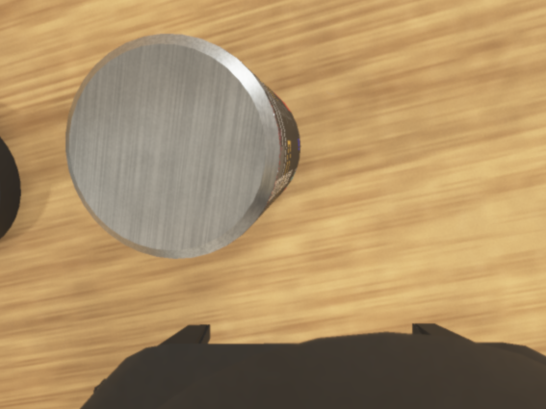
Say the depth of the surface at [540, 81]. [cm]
It's 21.7 centimetres away.
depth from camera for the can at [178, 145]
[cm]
It's roughly 13.4 centimetres from the lens.
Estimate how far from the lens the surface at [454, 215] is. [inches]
I'd estimate 9.2 inches.
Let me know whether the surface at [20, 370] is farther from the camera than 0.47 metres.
no
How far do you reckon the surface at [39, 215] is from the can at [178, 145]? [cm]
Roughly 17.8 centimetres.
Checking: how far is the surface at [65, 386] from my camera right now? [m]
About 0.282 metres from the camera.
